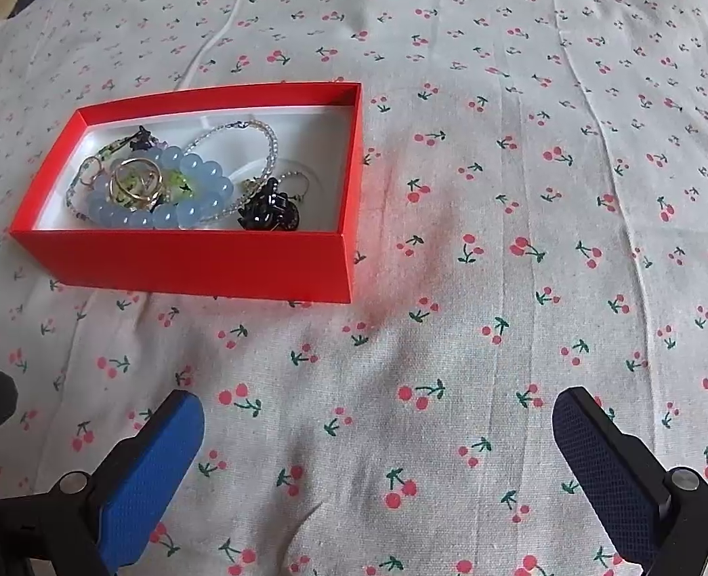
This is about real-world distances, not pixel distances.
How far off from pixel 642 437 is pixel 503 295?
0.315 ft

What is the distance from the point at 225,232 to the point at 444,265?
0.101 m

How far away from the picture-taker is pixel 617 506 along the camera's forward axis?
65mm

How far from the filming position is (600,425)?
79 millimetres

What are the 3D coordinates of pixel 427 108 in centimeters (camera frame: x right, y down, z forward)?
(4.5, -11.2, 24.2)

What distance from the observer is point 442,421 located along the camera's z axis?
0.162m

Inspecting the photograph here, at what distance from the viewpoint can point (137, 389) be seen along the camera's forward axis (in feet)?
0.591

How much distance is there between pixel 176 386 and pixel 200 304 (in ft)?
0.136

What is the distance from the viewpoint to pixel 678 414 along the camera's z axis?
0.485 feet

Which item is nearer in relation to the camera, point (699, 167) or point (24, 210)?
point (24, 210)

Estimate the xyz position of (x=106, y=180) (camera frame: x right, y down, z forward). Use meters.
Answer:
(-0.128, -0.054, 0.182)

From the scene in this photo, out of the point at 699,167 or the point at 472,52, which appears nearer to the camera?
the point at 699,167

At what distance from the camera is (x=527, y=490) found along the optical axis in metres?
0.145

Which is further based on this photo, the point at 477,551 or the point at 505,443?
the point at 505,443

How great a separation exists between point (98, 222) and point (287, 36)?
0.204m

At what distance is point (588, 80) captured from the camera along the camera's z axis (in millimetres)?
255

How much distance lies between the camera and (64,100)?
28.4 cm

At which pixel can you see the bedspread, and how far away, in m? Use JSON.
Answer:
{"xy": [513, 135], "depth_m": 0.229}
